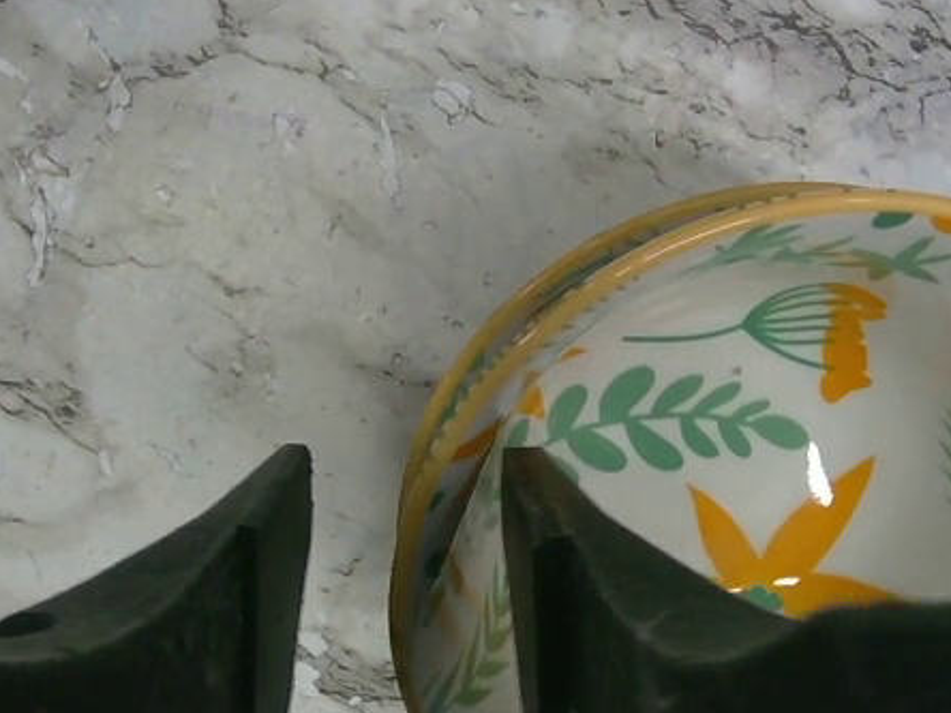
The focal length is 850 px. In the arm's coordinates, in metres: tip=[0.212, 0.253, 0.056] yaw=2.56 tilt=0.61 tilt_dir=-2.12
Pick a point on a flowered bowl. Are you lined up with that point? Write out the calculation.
Flowered bowl: at (842, 397)
Where the gripper would land if it went straight down: (406, 460)
Gap right in the image ≈ 0.084 m
Gap up in the image ≈ 0.006 m
Image right, in the arm's axes = (cos(yaw), sin(yaw)) = (cos(2.56), sin(2.56)) = (-0.836, 0.549)
Image up, in the arm's axes = (-sin(yaw), cos(yaw)) = (-0.549, -0.836)
Move = gap right · image right + gap up · image up = 0.084 · (-0.836, 0.549) + 0.006 · (-0.549, -0.836) = (-0.074, 0.041) m
Target = tip + move = (0.212, 0.253) + (-0.074, 0.041) = (0.138, 0.294) m
Length of the move = √((-0.074)² + 0.041²) = 0.085 m
Lined up (within 0.02 m)? 0.085 ≥ 0.02, so no
